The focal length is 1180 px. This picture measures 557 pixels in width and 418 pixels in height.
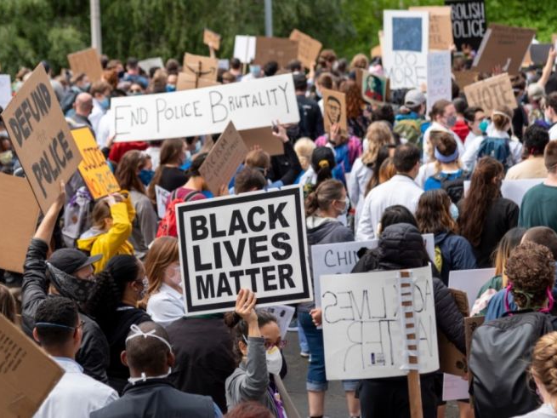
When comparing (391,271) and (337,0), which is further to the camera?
(337,0)

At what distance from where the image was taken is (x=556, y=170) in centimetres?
818

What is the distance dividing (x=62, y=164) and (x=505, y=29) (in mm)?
12140

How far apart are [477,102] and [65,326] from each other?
30.7 feet

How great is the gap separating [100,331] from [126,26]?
29.1m

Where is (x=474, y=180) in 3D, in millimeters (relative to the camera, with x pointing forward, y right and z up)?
(8409, 1394, 205)

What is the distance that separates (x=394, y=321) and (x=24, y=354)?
6.83ft

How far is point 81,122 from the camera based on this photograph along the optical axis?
13.7 meters

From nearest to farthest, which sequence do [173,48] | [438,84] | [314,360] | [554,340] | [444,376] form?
[554,340]
[444,376]
[314,360]
[438,84]
[173,48]

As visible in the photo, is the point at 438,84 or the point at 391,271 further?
the point at 438,84

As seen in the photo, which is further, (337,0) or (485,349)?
(337,0)

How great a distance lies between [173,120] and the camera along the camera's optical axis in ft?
38.9

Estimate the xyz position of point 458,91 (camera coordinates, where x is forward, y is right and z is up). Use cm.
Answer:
(1583, 241, 157)

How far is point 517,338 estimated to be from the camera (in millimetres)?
5238

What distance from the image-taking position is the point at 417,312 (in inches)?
229

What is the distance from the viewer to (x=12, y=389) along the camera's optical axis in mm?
4331

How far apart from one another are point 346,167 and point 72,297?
650 centimetres

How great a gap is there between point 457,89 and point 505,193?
681cm

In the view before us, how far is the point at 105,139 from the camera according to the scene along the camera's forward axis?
14.3 metres

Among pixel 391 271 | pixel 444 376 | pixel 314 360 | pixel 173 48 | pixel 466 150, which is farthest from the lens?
pixel 173 48

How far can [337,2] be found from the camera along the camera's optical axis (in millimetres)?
34379

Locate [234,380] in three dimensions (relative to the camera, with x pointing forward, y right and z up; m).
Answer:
(5.45, -0.20, -0.79)

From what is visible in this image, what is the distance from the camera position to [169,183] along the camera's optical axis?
1000cm
